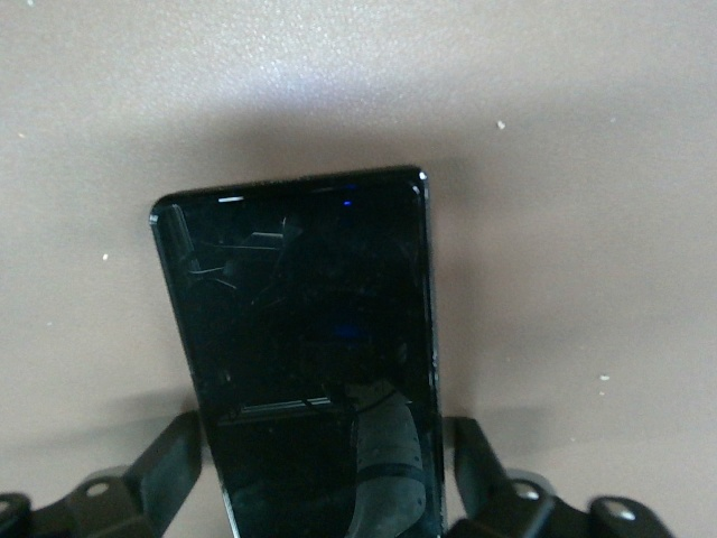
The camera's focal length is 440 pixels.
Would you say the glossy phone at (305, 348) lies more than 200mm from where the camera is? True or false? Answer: False
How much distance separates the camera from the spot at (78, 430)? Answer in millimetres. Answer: Around 141mm
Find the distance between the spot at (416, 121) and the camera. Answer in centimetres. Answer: Around 11cm
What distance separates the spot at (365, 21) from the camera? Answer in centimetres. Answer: Around 10cm
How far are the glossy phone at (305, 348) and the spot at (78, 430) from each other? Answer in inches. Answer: Around 3in
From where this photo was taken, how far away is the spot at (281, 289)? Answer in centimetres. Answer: Around 11cm
